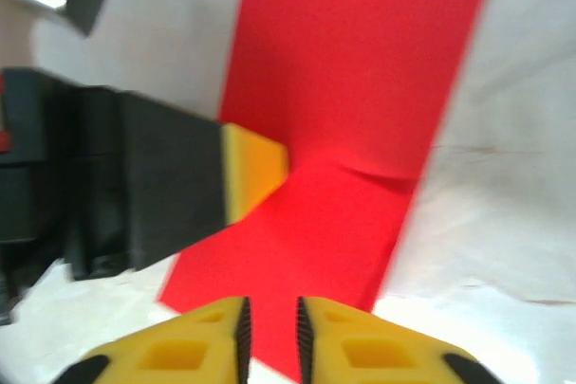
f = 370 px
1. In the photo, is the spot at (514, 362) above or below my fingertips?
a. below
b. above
a
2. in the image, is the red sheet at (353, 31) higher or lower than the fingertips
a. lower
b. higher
b
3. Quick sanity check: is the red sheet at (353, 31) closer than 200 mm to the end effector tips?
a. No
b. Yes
b
